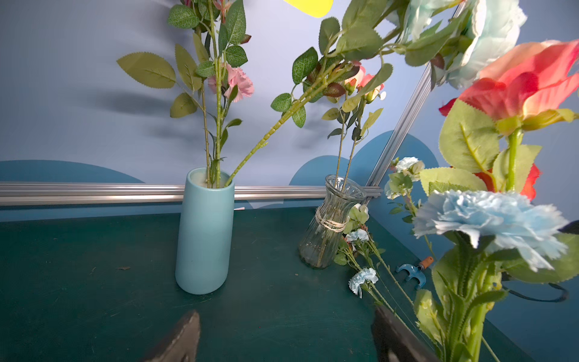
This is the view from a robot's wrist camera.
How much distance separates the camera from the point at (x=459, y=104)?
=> Approximately 167 millimeters.
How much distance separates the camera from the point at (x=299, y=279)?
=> Approximately 465 millimeters.
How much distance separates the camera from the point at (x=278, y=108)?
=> Approximately 223 millimeters.
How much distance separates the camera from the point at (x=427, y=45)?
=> Approximately 158 millimeters.
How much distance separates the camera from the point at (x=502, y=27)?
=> Approximately 161 millimeters.
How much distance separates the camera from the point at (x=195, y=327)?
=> Approximately 85 millimeters.
